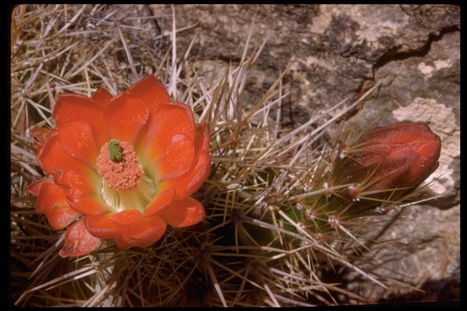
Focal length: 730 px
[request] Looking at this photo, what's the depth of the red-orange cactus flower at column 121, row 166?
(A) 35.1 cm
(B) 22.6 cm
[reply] B
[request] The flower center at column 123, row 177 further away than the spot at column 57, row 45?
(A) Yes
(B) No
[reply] B
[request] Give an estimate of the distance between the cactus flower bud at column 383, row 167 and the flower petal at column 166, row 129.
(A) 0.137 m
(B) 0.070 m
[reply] B
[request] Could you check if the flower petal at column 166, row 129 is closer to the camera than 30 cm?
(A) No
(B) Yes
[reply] B
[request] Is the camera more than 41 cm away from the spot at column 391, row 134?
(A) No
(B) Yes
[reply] A
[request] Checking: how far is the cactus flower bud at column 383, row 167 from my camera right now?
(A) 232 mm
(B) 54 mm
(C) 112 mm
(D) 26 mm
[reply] A
